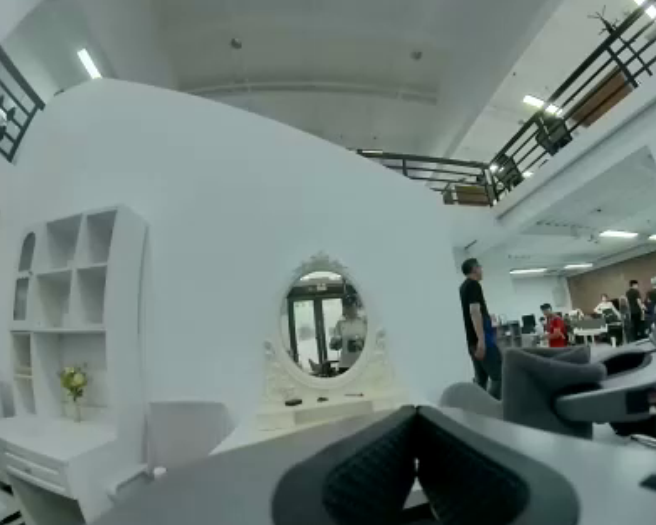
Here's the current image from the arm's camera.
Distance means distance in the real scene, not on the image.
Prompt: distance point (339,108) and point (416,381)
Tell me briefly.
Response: approx 17.0 feet

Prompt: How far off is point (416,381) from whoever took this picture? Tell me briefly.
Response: Maybe 4.1 feet.

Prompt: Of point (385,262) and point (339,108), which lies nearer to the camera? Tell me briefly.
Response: Going with point (385,262).

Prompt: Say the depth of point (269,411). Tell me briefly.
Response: Point (269,411) sits about 3.6 feet away.

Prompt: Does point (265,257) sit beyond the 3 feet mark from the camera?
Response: Yes.

